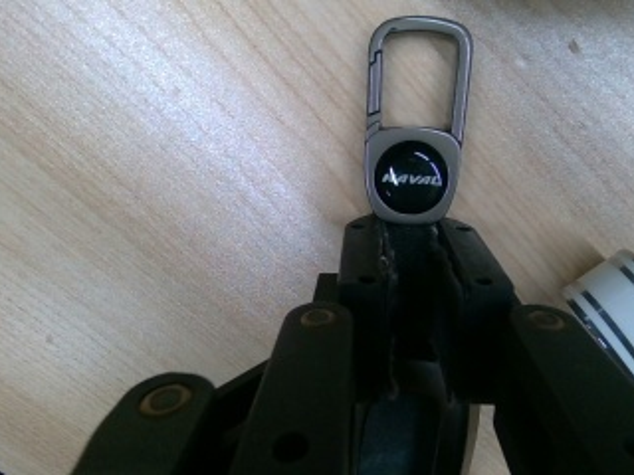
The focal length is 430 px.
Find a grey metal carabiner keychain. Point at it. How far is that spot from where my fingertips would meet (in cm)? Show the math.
Where the fingertips would meet: pixel (403, 262), depth ≈ 11.2 cm
Grey metal carabiner keychain: pixel (413, 153), depth ≈ 8.0 cm
Forward = object depth - fingertip depth = 8.0 - 11.2 = -3.2 cm
Right of the fingertips ≈ -0.1 cm
Down from the fingertips ≈ -2.2 cm
Straight-line distance = √(forward² + right² + down²) = √((-3.2)² + (-0.1)² + (-2.2)²) = 3.9 cm
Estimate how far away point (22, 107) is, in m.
0.098
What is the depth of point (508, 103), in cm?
9.7
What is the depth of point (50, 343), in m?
0.117
